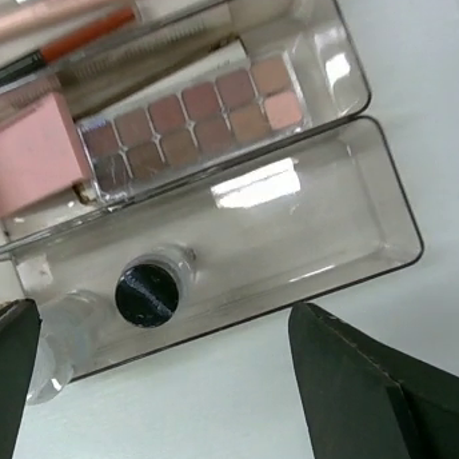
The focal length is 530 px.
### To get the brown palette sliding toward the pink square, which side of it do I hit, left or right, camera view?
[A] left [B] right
B

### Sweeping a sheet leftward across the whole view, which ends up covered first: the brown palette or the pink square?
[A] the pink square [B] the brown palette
B

